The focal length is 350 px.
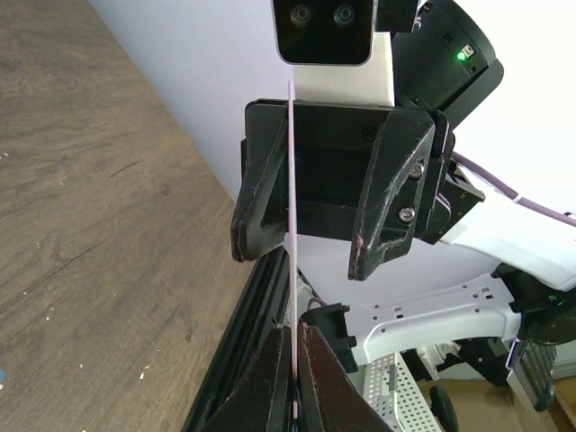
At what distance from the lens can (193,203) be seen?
1.848ft

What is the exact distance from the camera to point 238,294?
554 millimetres

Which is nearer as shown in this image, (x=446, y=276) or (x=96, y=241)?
(x=96, y=241)

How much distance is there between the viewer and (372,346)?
0.423 meters

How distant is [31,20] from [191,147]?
276mm

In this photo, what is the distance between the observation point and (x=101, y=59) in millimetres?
531

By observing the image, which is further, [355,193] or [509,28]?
[509,28]

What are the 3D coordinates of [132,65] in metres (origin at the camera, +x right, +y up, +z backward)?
(-0.273, 0.264, -0.601)

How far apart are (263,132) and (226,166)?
1.934 ft

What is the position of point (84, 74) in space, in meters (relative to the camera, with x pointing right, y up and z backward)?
(-0.287, 0.200, -0.481)

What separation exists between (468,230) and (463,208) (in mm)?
34

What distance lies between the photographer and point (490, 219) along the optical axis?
29.6 centimetres

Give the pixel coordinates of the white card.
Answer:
[291,225]

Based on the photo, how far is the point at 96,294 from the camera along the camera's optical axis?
345 mm

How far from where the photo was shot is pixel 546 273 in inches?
13.56

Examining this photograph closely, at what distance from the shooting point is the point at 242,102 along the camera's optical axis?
26.23 inches

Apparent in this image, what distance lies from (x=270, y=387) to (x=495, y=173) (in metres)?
0.708

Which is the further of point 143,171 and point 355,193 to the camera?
point 143,171
